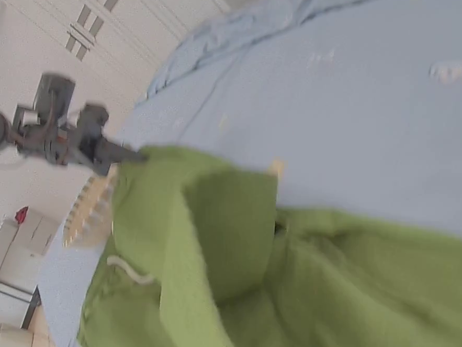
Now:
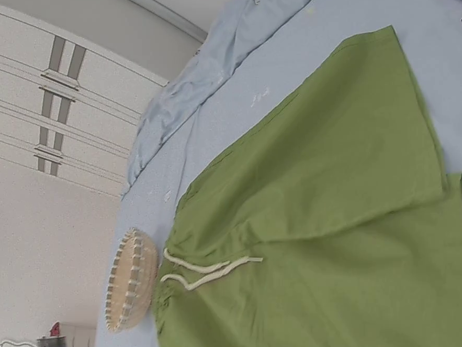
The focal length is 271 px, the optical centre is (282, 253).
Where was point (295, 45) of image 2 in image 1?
[382, 22]
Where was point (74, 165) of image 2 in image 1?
[102, 56]
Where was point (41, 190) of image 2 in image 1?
[60, 68]
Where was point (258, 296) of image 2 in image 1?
hidden
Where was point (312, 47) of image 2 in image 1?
[401, 32]
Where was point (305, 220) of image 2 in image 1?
[317, 223]
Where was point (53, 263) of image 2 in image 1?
hidden
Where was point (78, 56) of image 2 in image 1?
out of view
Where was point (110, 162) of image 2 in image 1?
[138, 66]
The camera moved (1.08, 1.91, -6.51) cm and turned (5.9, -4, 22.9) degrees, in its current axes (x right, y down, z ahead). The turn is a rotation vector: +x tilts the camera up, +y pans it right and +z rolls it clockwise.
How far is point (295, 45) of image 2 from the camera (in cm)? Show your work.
In image 1: (382, 22)
Lens distortion: too large to triangulate
Depth ≈ 44.3 cm
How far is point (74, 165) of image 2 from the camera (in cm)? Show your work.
In image 1: (102, 56)
Lens distortion: too large to triangulate
Depth ≈ 181.2 cm
